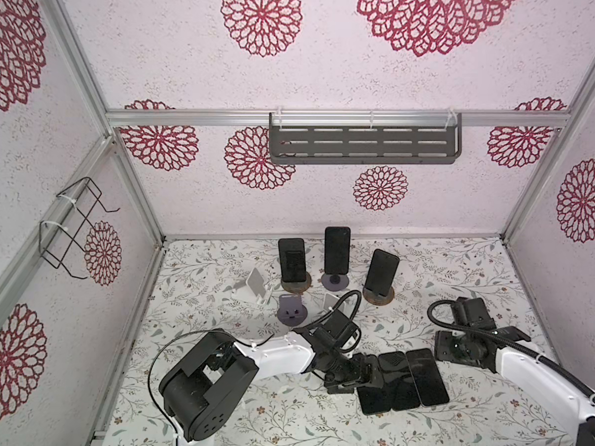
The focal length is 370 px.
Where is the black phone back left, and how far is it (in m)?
(292, 252), 1.129 m
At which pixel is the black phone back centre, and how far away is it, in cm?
(337, 239), 101.5 cm
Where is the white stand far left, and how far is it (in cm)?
(255, 282), 103.4 cm
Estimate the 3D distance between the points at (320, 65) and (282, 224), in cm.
51.7
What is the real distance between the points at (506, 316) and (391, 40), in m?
0.77
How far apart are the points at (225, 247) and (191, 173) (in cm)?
25.5
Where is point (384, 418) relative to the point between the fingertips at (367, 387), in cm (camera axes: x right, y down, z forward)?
3.8, 6.9, -1.2
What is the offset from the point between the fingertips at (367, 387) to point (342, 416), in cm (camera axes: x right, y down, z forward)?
-6.0, 6.3, -1.5
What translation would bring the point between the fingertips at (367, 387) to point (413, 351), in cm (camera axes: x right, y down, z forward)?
13.4, -6.6, 9.4
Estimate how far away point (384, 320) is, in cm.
103.9
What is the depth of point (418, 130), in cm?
96.5
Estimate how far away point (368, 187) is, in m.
1.15
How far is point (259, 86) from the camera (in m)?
0.91
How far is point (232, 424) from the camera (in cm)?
85.6
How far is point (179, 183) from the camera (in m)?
1.12
